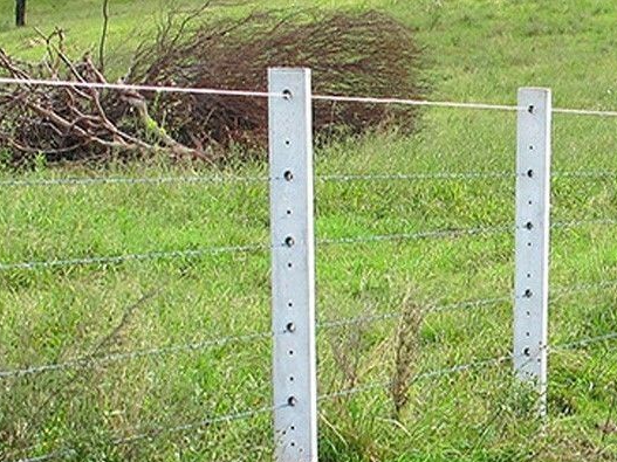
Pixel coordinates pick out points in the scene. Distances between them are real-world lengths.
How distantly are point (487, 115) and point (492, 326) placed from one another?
11.5 meters

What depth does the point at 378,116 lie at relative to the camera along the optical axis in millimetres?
17154

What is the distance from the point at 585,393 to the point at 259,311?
1.87 meters

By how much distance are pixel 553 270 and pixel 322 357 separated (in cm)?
395

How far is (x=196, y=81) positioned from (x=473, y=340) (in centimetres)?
837

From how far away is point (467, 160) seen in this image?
14.6 meters

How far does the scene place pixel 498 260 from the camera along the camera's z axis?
35.5 feet

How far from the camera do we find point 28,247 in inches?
402

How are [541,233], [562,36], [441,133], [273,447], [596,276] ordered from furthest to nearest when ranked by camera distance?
1. [562,36]
2. [441,133]
3. [596,276]
4. [541,233]
5. [273,447]

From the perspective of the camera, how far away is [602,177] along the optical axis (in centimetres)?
1425

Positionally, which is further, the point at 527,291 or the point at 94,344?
the point at 527,291

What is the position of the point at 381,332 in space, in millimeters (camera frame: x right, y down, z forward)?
(362, 507, 7998)

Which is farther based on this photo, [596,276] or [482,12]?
[482,12]

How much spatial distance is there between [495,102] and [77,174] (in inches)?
331

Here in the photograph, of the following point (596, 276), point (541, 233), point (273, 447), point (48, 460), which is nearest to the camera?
point (48, 460)

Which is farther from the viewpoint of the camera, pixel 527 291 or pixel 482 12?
pixel 482 12

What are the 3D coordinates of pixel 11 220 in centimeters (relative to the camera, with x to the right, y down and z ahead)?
(-201, -7, 1102)

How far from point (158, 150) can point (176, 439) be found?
10.5 meters

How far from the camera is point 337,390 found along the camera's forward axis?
19.4ft

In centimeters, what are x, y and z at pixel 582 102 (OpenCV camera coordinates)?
(360, -169, 2092)

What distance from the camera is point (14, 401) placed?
4.49 meters

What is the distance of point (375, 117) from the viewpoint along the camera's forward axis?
17.2 meters

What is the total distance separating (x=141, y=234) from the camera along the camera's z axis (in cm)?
1097
